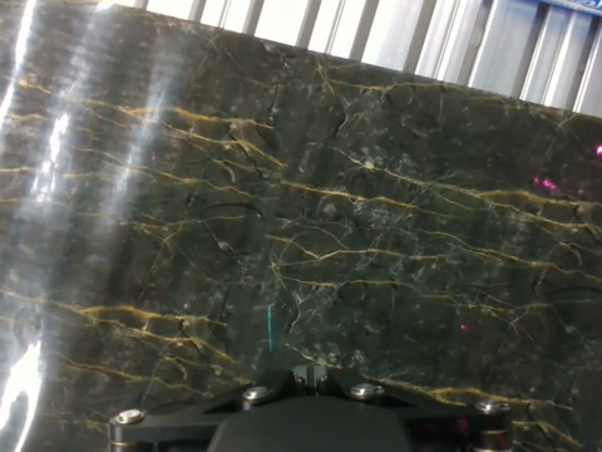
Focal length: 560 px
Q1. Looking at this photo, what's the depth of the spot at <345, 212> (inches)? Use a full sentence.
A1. The spot at <345, 212> lies at roughly 15.1 in from the camera.

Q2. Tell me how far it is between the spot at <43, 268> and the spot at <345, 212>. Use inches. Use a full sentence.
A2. The spot at <345, 212> lies at a distance from the spot at <43, 268> of about 8.2 in.

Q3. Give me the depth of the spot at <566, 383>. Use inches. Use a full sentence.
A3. The image puts the spot at <566, 383> at a depth of 15.0 in.

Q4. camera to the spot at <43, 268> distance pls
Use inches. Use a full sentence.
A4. In camera coordinates, the spot at <43, 268> has a depth of 15.4 in.

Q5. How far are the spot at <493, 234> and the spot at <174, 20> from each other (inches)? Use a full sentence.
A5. The 3D distance between the spot at <493, 234> and the spot at <174, 20> comes to 10.2 in.

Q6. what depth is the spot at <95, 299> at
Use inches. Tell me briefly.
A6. The spot at <95, 299> is at a depth of 15.3 in.

